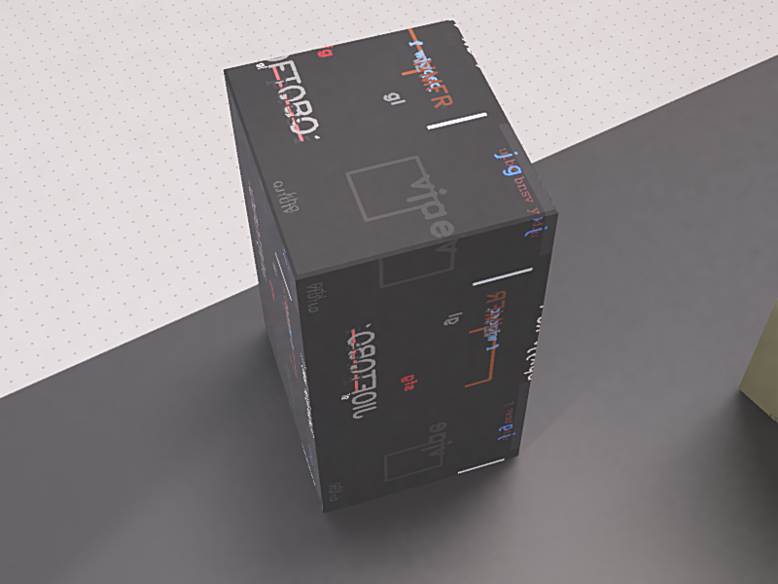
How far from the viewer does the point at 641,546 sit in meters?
0.36

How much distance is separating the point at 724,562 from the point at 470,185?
6.15 inches

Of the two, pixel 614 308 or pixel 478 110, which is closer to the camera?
pixel 478 110

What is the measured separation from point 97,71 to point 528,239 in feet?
5.47

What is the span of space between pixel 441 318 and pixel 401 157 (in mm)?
44

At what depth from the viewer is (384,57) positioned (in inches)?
12.45

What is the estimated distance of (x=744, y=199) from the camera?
44.9 cm

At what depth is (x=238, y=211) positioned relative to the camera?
1660mm

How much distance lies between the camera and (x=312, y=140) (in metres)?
0.30

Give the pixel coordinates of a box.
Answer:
(393,255)

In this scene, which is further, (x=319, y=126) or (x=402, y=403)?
(x=402, y=403)

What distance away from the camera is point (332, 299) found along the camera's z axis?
0.28 metres

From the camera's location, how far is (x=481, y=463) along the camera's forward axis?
1.236ft

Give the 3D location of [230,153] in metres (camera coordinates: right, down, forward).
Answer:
(-0.238, -0.209, 1.730)

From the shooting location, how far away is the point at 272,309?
35.9 cm

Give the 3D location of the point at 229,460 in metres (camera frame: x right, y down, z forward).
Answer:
(-0.053, 0.056, 0.381)

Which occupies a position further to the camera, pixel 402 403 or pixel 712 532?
pixel 712 532

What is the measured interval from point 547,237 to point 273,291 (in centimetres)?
9.0
